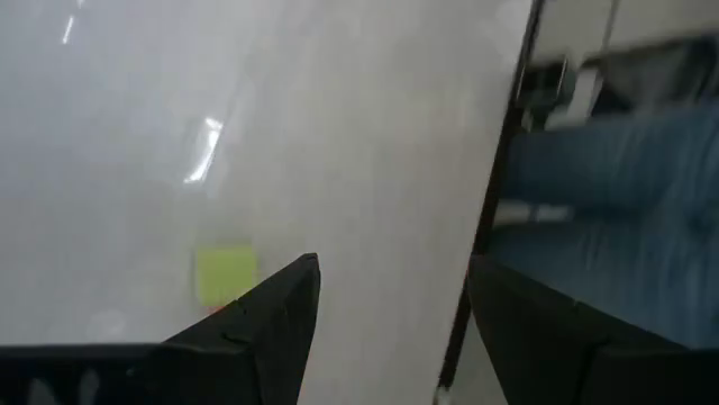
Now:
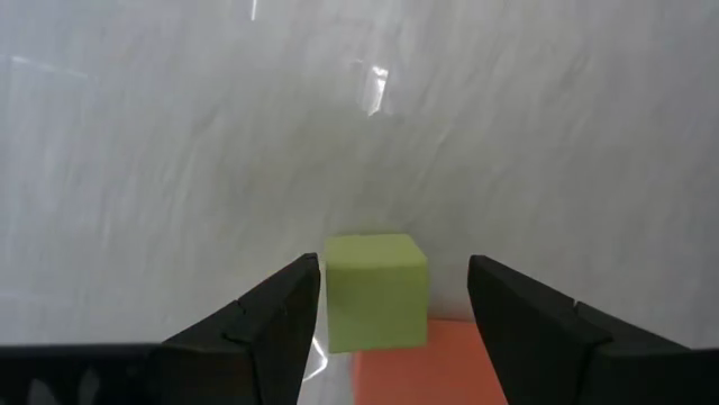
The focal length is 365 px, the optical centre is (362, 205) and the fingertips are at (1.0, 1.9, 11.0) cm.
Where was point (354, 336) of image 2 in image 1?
[214, 294]
